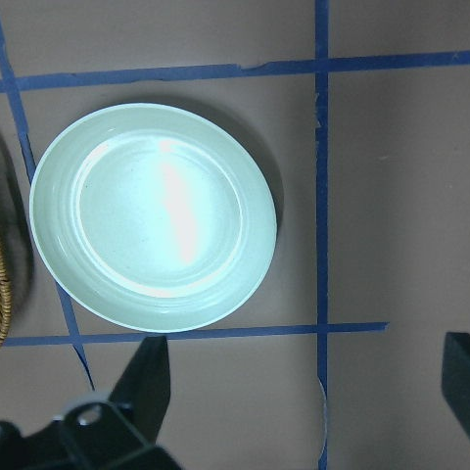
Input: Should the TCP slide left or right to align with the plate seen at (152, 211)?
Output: Left.
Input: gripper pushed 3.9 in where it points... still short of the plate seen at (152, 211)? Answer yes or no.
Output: Yes.
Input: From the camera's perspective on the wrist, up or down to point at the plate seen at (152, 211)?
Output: Up.
